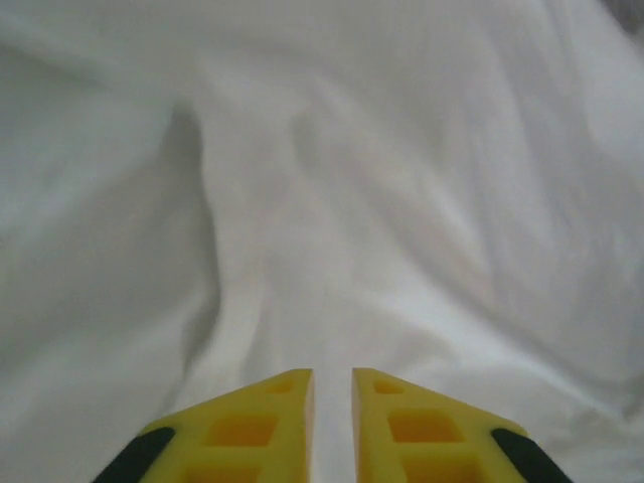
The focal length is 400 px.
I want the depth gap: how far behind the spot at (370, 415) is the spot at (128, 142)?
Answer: 7.5 cm.
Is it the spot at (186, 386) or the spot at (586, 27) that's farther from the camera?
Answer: The spot at (586, 27).
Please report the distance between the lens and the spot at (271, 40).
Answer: 16.1 cm.
